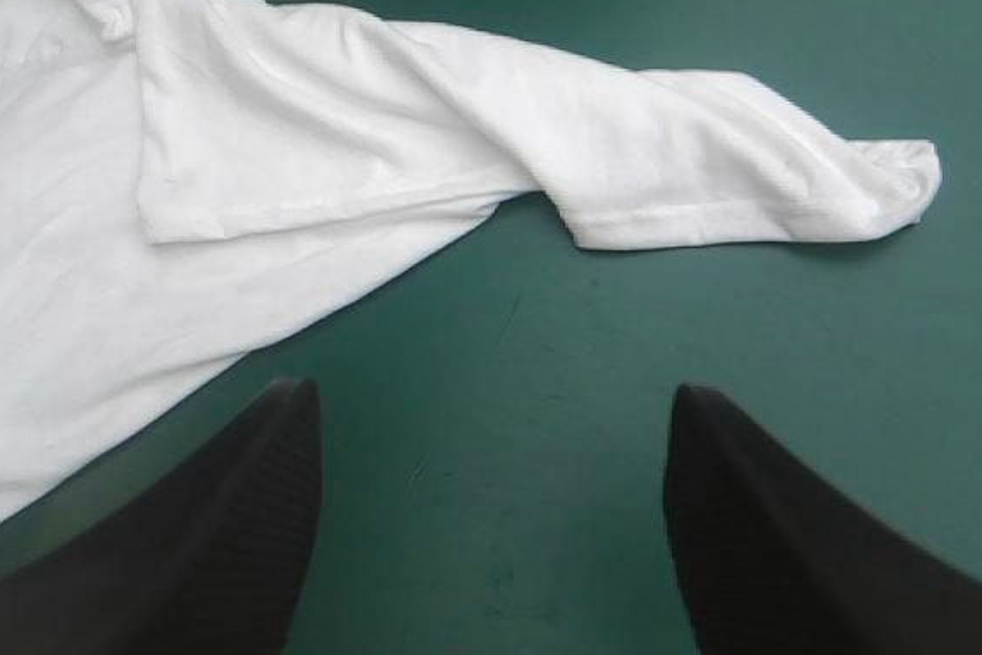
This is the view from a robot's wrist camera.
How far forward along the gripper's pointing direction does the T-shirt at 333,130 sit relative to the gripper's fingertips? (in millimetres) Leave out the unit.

307

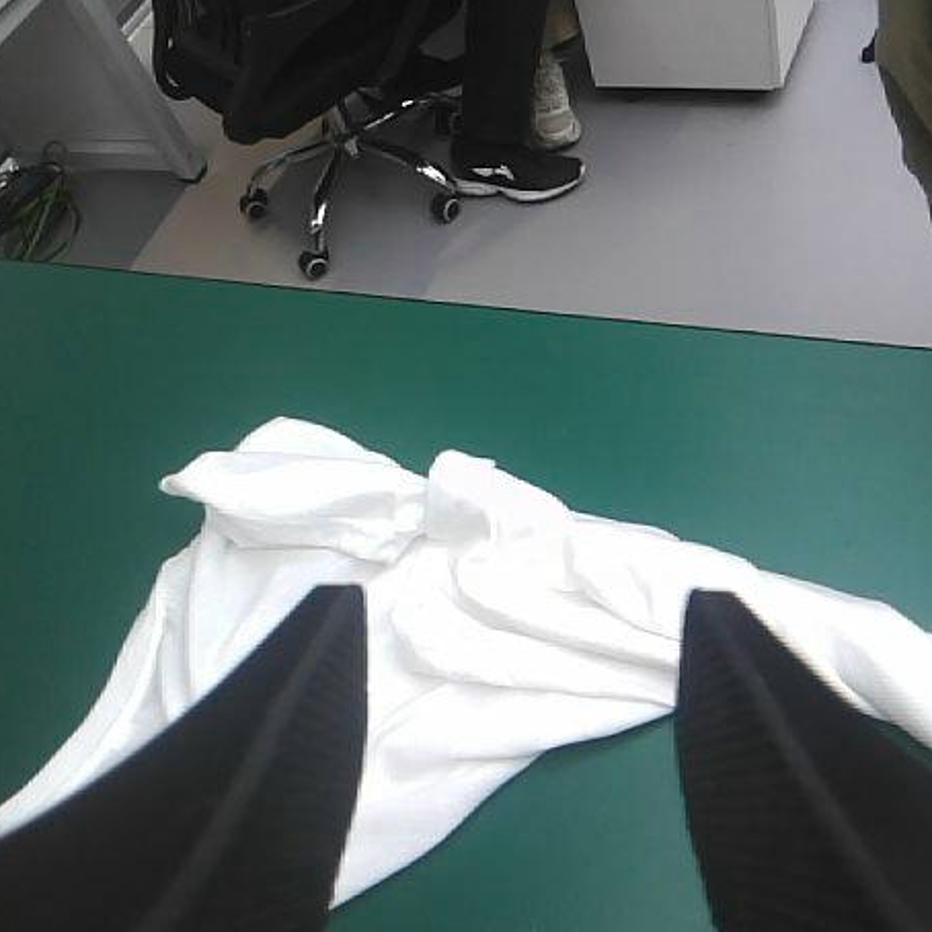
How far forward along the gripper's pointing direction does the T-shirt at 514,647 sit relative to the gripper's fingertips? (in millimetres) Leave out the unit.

349

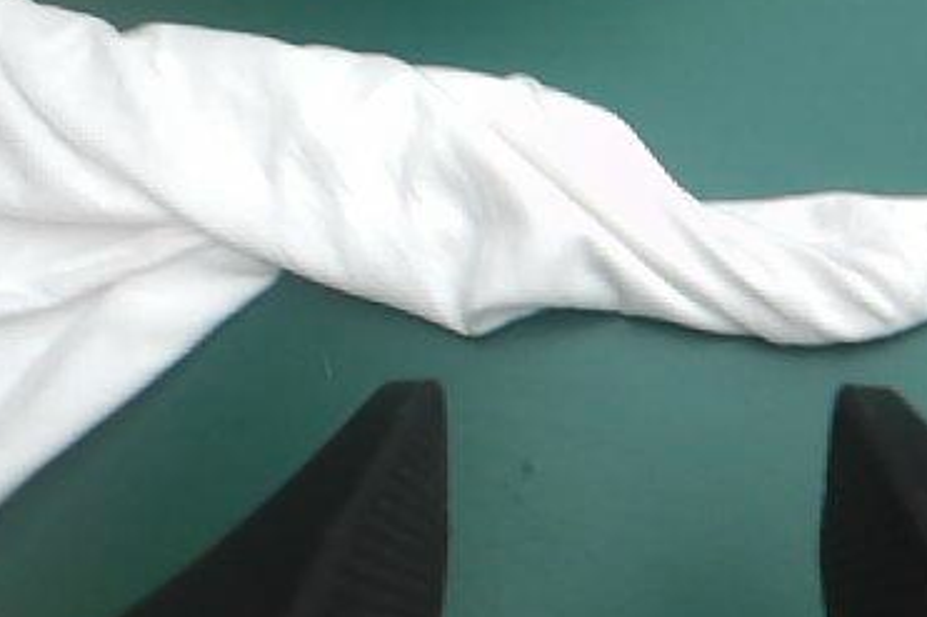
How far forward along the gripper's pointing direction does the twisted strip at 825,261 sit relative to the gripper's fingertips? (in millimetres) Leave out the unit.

249

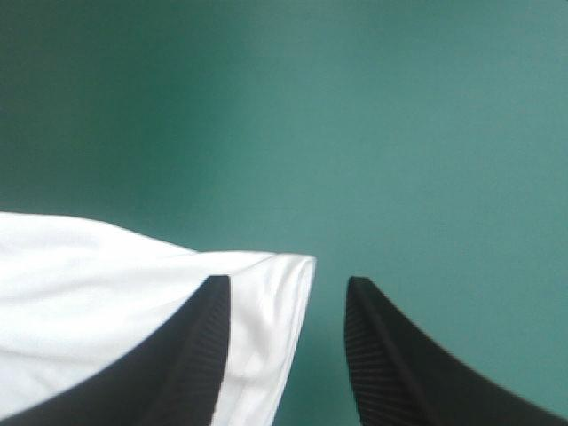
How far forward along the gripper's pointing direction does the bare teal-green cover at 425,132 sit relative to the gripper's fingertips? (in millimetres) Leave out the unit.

176

